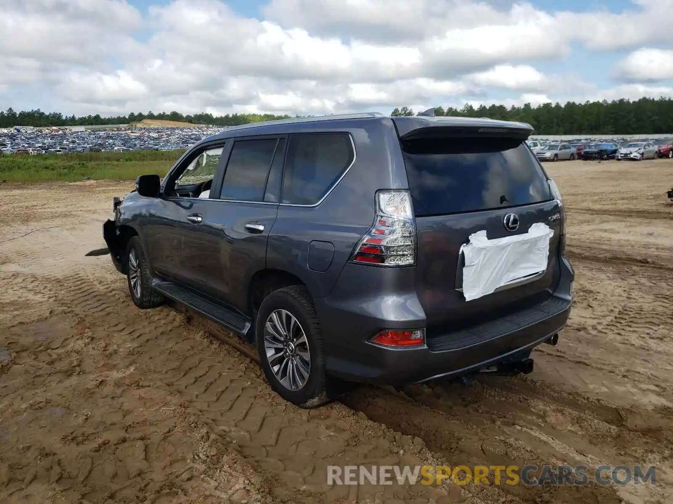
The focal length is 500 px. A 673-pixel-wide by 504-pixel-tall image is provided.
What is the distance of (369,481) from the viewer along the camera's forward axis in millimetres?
2816

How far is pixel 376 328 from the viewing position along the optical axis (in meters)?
2.81

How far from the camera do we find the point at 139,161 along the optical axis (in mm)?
49750

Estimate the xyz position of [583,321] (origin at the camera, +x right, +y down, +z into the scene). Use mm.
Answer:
(2563, 719, 5242)

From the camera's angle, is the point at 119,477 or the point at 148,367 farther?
the point at 148,367

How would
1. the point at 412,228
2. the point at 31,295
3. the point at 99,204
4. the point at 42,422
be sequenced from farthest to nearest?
1. the point at 99,204
2. the point at 31,295
3. the point at 42,422
4. the point at 412,228

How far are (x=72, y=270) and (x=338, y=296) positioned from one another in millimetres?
6382

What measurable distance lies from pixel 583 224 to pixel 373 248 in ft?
32.2

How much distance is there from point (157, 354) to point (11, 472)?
70.3 inches

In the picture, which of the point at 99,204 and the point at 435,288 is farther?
the point at 99,204

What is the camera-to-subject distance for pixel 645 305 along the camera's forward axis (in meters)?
5.63

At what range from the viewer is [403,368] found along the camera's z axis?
283cm

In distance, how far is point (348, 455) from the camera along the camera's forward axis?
3.05m

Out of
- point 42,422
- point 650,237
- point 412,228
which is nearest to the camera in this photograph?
point 412,228

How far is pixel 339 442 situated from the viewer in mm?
3186

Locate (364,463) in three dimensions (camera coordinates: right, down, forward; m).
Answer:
(0.16, 1.24, 2.97)

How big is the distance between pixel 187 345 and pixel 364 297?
2590mm

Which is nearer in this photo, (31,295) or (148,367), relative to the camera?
(148,367)

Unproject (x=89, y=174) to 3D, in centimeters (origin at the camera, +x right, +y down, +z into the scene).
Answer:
(-1555, -492, 3181)

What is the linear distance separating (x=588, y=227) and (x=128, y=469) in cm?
1043

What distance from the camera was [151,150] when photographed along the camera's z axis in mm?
68438

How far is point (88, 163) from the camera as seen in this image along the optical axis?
43031mm

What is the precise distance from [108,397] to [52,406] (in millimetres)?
372
